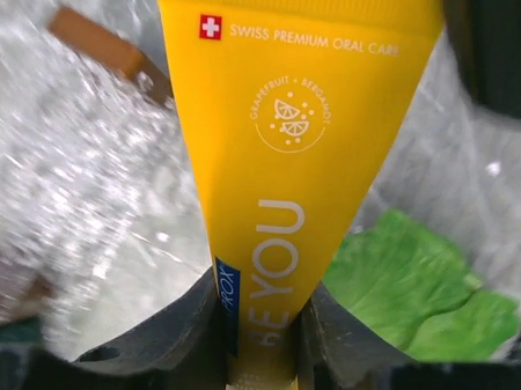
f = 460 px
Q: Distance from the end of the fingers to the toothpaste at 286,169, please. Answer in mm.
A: About 70 millimetres straight-line.
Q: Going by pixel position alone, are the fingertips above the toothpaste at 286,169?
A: No.
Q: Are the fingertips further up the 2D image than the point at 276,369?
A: Yes.
